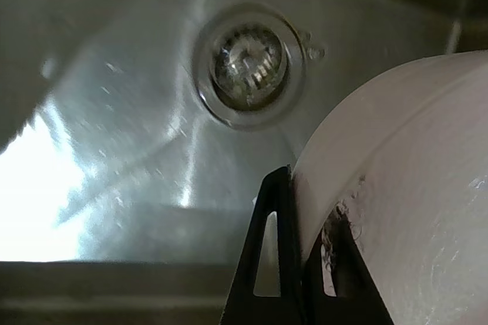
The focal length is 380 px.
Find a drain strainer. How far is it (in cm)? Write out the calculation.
Pixel: (249, 52)
Edge pixels: (228, 12), (269, 121)
Span in the image = sqrt((269 - 228)**2 + (121 - 12)**2) = 116 px
Actual span ~ 11.0 cm
Distance = focal length * actual span / span in the image = 380 * 11.0 / 116 = 36.0 cm
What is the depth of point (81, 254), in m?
0.366
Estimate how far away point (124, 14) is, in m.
0.323
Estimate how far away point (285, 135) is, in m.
0.410
